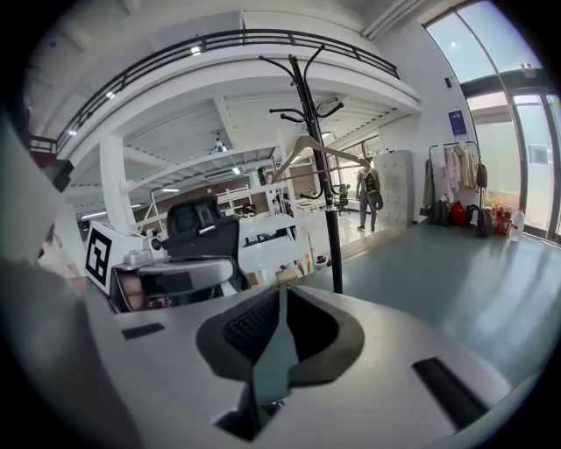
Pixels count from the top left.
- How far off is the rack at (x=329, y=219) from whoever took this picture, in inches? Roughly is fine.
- Approximately 23 in.
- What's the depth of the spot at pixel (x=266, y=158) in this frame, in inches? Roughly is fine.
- The depth is 71 in.
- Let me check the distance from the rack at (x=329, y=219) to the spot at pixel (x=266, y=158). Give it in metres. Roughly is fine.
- That's roughly 1.60 m.
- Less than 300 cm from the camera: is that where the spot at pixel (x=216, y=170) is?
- yes
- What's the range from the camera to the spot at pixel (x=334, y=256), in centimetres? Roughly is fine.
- Around 61 cm.
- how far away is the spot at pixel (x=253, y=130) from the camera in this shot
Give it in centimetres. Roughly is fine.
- I'd estimate 275 cm.
